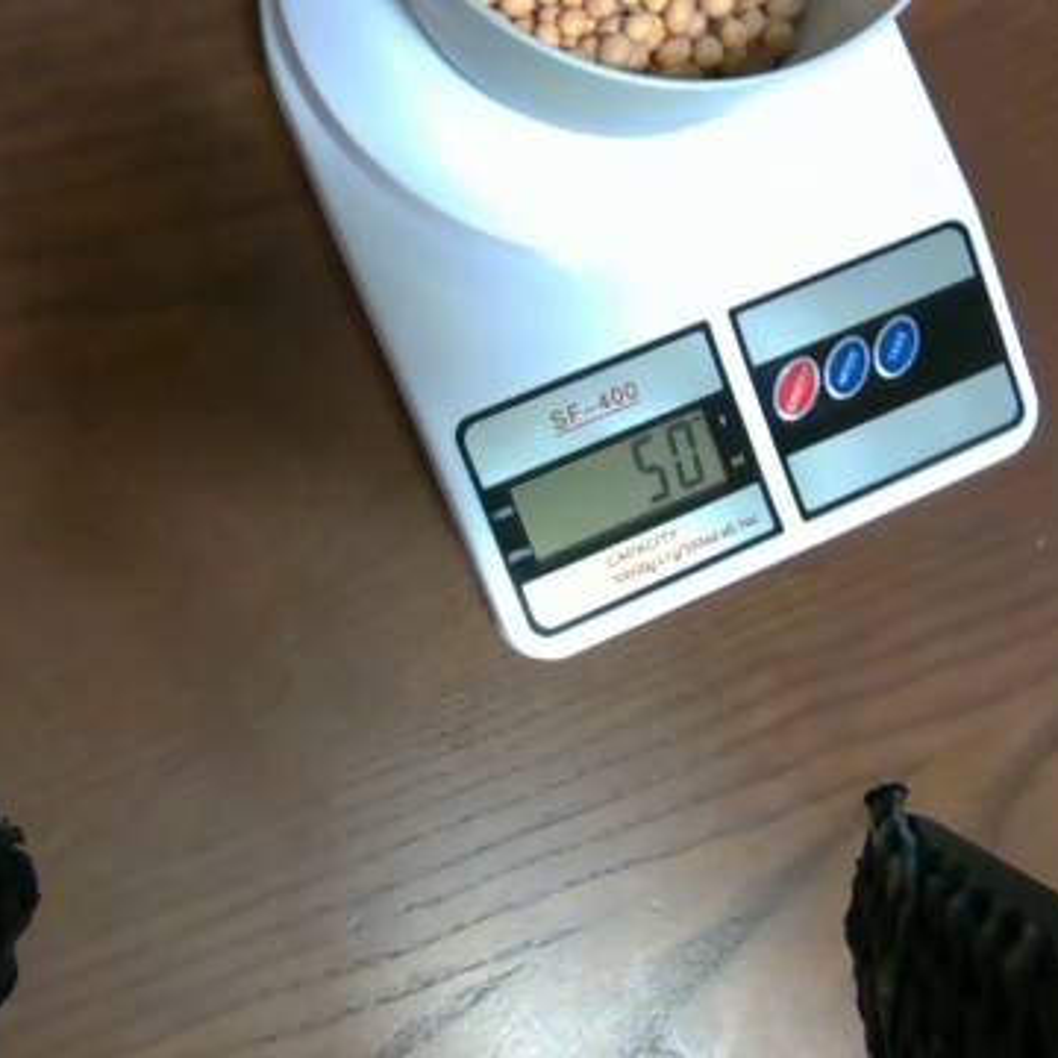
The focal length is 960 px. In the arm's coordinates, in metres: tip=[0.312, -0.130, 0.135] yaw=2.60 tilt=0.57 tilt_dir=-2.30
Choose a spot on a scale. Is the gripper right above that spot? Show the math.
Scale: pixel (692, 321)
Where the gripper would land: (374, 724)
Gap right in the image: about 0.073 m
Gap up in the image: about 0.096 m
Image right, in the arm's axes = (cos(yaw), sin(yaw)) = (cos(2.60), sin(2.60)) = (-0.857, 0.516)
Image up, in the arm's axes = (-sin(yaw), cos(yaw)) = (-0.516, -0.857)
Move = gap right * image right + gap up * image up = 0.073 * (-0.857, 0.516) + 0.096 * (-0.516, -0.857) = (-0.112, -0.045) m
Target = tip + move = (0.312, -0.130) + (-0.112, -0.045) = (0.200, -0.175) m
Distance to move = sqrt((-0.112)^2 + (-0.045)^2) = 0.121 m
Lined up (within 0.02 m)? 0.121 >= 0.02, so no
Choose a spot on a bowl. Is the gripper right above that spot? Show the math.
Bowl: pixel (601, 101)
Where the gripper would land: (374, 724)
Gap right in the image: about 0.036 m
Gap up in the image: about 0.119 m
Image right, in the arm's axes = (cos(yaw), sin(yaw)) = (cos(2.60), sin(2.60)) = (-0.857, 0.516)
Image up, in the arm's axes = (-sin(yaw), cos(yaw)) = (-0.516, -0.857)
Move = gap right * image right + gap up * image up = 0.036 * (-0.857, 0.516) + 0.119 * (-0.516, -0.857) = (-0.092, -0.083) m
Target = tip + move = (0.312, -0.130) + (-0.092, -0.083) = (0.220, -0.213) m
Distance to move = sqrt((-0.092)^2 + (-0.083)^2) = 0.124 m
Lined up (within 0.02 m)? 0.124 >= 0.02, so no
